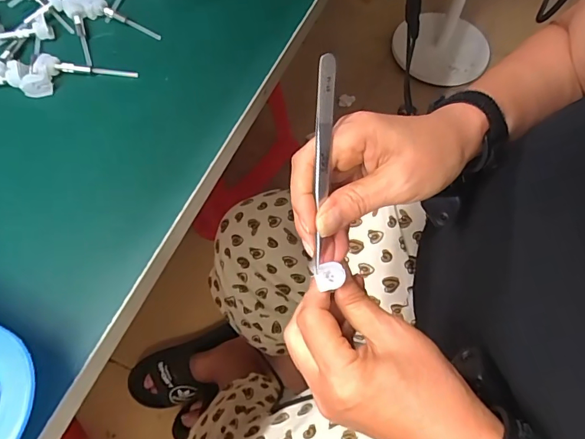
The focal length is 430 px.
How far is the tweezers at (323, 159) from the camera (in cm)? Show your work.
Opposite edges: (328, 53), (318, 265)
True span parallel to the image plane ≈ 12.7 cm
Span in the image = √((328 - 318)² + (265 - 53)²) = 212 px
Distance from the camera = focal length × true span / span in the image = 430 × 12.7 / 212 = 25.8 cm
